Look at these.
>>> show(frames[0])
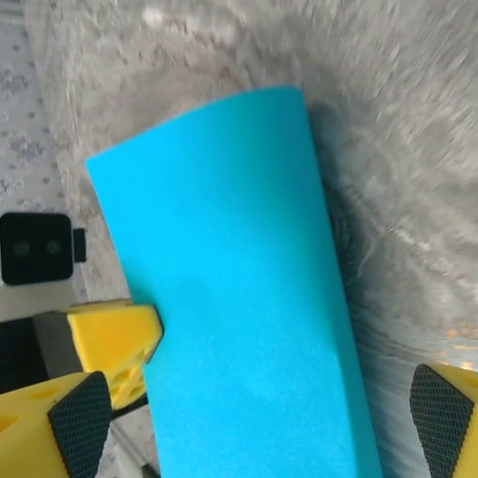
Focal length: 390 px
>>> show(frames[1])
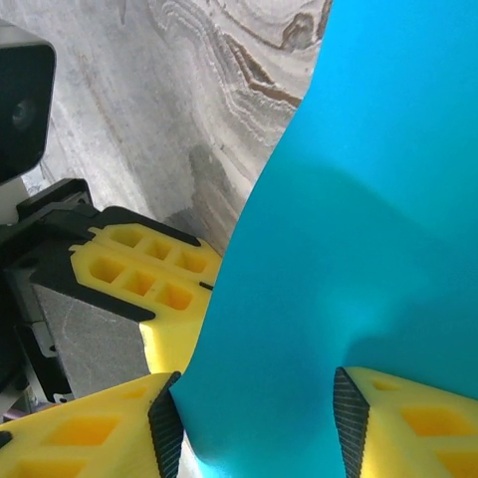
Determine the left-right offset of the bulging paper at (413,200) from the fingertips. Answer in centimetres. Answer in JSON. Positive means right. {"right_cm": 3}
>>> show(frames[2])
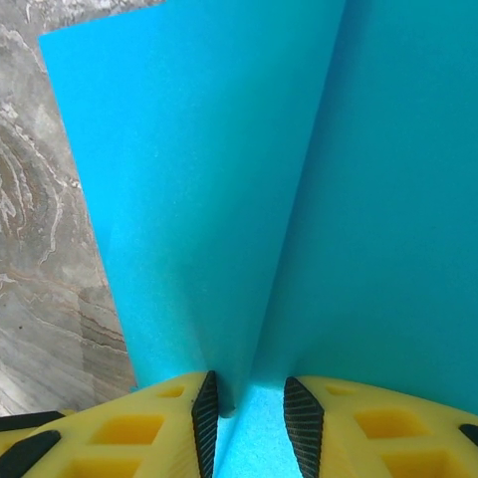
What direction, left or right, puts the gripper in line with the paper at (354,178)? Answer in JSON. {"value": "right"}
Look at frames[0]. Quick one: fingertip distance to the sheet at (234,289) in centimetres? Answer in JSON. {"value_cm": 6}
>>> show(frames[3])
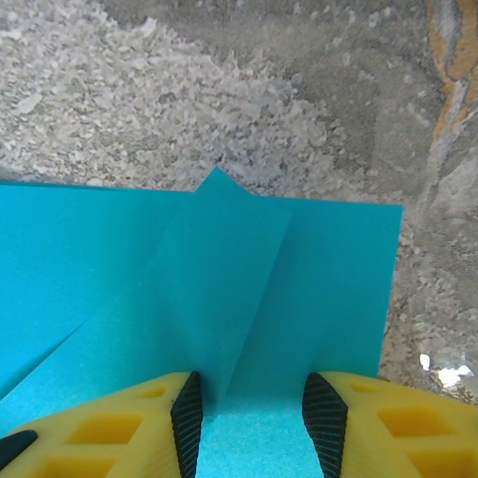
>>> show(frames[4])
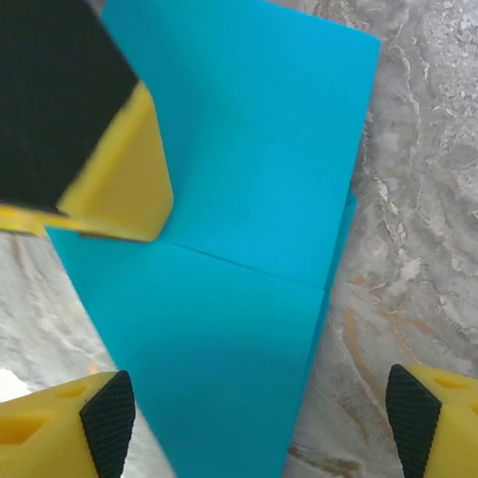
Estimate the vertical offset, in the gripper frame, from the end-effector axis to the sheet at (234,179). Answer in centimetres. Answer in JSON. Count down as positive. {"down_cm": -3}
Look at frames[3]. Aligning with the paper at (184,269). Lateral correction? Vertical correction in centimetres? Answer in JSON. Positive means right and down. {"right_cm": -2, "down_cm": -3}
